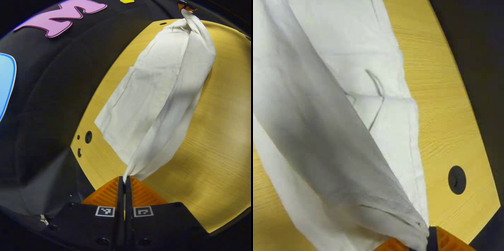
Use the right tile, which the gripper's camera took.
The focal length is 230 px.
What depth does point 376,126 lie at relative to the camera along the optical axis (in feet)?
0.899

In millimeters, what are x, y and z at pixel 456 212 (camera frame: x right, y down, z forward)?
(125, 167, 341)

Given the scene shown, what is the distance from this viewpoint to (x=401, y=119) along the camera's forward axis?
0.304m

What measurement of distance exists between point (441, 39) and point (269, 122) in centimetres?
44.0

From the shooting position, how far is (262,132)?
0.185 metres

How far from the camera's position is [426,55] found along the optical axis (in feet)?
1.355

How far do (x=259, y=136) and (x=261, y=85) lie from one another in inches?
1.98

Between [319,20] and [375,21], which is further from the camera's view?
[375,21]

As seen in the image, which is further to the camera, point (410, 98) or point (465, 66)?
point (465, 66)

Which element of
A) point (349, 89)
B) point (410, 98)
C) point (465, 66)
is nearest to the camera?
point (349, 89)

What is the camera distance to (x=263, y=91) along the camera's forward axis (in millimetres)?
175

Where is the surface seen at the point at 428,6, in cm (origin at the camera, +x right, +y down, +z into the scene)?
(10.9, -33.6, 48.4)

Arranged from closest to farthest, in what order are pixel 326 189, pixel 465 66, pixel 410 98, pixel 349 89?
pixel 326 189
pixel 349 89
pixel 410 98
pixel 465 66

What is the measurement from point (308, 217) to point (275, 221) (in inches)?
1.33

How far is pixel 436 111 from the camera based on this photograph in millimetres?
382

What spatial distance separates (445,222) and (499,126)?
250 millimetres

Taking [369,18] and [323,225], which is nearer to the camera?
[323,225]

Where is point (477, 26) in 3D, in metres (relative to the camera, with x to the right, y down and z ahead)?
(0.190, -0.232, 0.388)

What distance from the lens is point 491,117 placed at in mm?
437

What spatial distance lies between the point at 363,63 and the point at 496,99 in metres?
0.286

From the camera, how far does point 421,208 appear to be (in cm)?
28.0

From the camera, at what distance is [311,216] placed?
0.587 ft
